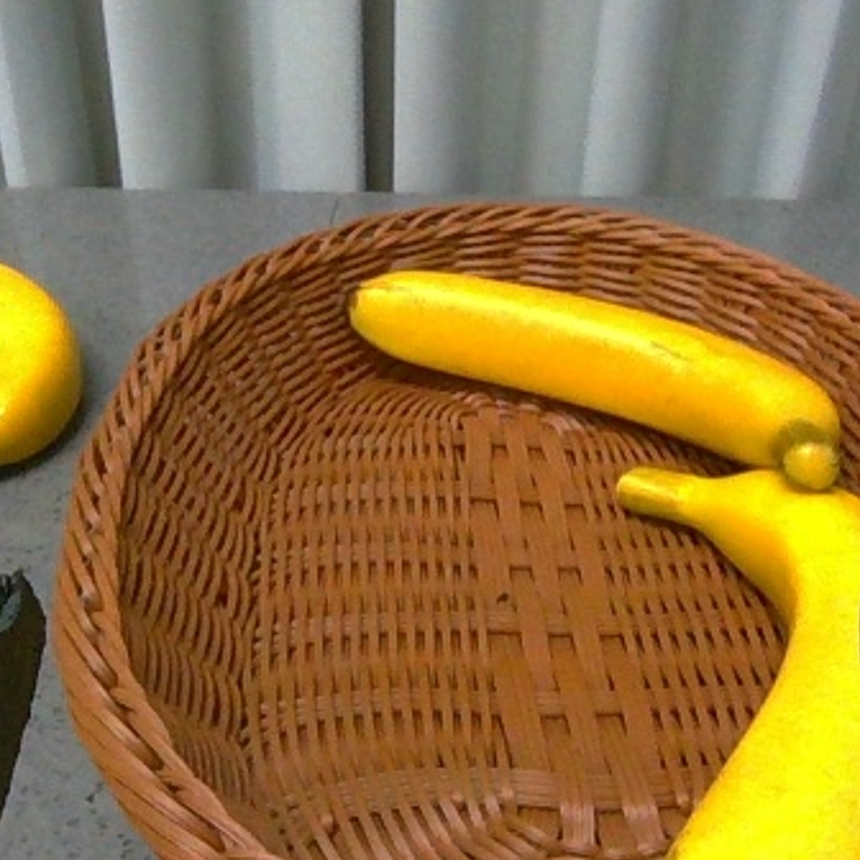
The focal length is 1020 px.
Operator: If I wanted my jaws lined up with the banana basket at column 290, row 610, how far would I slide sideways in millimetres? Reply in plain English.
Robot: To be in line with the banana basket at column 290, row 610, the fingertips should slide 23 mm left.
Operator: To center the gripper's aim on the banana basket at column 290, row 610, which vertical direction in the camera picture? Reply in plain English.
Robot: The gripper, to aim squarely at the banana basket at column 290, row 610, must move in the image down.
